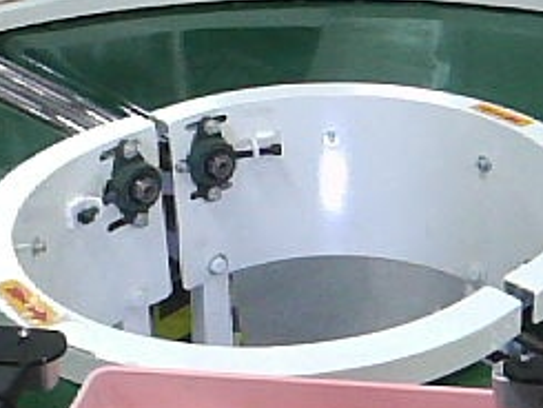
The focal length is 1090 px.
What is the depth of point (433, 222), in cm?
138.1
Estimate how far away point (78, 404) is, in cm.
68.7
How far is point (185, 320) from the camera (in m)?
1.958
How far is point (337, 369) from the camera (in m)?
0.835
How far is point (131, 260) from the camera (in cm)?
127.7
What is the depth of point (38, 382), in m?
0.550
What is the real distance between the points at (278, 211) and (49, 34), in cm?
57.3
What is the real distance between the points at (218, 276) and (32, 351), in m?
0.841
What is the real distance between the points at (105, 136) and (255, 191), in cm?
22.7
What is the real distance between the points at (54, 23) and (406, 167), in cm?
68.5
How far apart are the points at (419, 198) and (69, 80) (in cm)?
54.0
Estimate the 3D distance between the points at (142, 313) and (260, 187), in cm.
21.5
